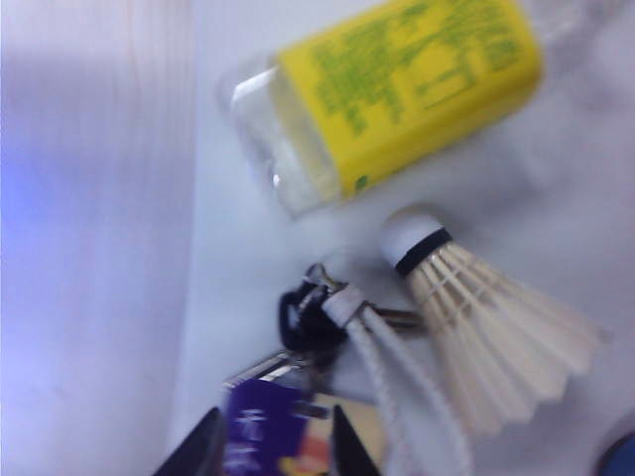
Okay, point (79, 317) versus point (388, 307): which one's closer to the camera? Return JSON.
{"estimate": "point (388, 307)"}
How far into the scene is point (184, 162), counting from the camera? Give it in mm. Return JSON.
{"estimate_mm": 250}
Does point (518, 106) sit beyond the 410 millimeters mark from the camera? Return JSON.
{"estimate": false}
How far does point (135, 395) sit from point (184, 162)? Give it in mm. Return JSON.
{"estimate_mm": 126}
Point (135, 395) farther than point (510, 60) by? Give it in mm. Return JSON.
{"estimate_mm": 81}
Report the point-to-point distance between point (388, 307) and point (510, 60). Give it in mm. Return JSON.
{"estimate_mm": 107}
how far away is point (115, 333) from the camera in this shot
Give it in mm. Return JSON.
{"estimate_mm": 237}
